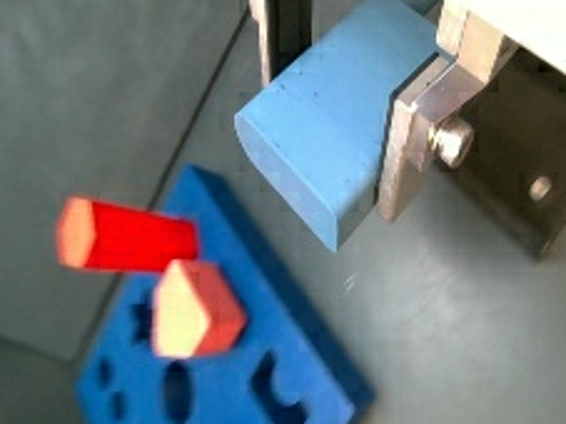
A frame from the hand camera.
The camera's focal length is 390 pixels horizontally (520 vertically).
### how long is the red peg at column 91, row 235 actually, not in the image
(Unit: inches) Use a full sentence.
A ruler laid along the red peg at column 91, row 235 would read about 4.1 in.

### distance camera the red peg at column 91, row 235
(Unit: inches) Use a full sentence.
The red peg at column 91, row 235 sits 10.7 in from the camera.

